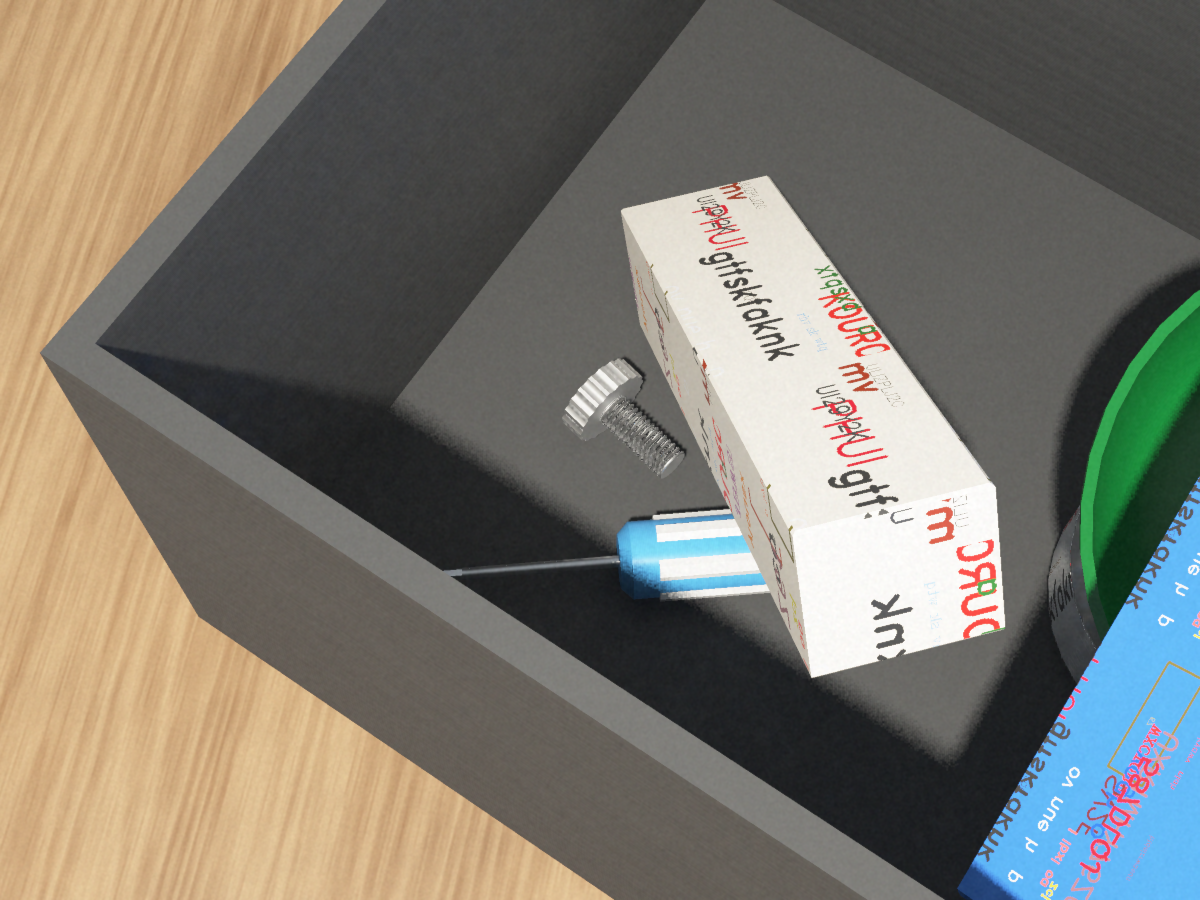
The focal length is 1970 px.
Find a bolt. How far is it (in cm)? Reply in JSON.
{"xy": [620, 416], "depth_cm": 53.3}
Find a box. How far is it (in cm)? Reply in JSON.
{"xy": [815, 431], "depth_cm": 42.5}
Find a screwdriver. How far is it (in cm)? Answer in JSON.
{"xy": [662, 559], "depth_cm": 51.3}
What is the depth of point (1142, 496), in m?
0.477
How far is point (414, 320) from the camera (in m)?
0.528
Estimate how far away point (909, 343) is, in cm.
56.0
